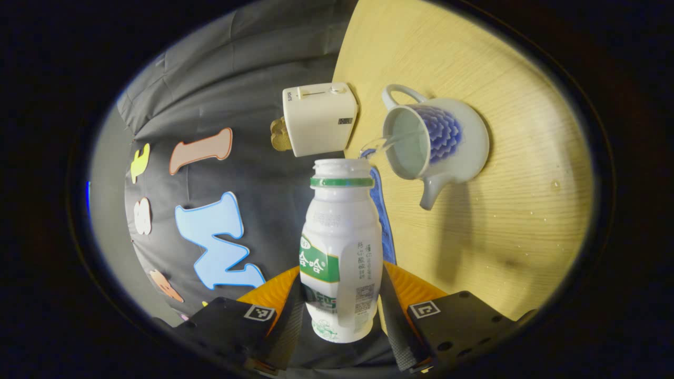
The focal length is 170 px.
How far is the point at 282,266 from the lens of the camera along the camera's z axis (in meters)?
0.43

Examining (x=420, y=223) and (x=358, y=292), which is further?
(x=420, y=223)

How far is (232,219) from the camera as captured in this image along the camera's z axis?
0.43m

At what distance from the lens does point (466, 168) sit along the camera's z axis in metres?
0.12

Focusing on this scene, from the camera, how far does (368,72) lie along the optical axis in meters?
0.29

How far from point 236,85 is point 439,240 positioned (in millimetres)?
910

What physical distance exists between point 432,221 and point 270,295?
23.7 cm

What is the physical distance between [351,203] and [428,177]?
82 millimetres

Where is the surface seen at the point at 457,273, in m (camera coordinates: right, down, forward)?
(0.173, 0.133, 0.163)

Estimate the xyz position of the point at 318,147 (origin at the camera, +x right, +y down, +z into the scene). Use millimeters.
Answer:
(-53, -149, 474)

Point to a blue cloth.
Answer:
(379, 211)

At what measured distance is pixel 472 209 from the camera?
0.483 ft

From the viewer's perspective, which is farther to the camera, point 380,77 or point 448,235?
point 380,77

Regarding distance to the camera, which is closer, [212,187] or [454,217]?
[454,217]

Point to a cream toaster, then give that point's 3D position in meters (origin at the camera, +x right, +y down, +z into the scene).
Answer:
(319, 118), at (-0.041, -0.206, 0.378)

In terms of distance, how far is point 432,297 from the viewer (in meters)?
0.07

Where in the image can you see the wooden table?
[521, 211]

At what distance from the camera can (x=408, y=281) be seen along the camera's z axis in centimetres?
9.3

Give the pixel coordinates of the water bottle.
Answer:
(342,248)

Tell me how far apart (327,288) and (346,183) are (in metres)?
0.07

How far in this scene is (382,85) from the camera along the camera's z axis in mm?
261
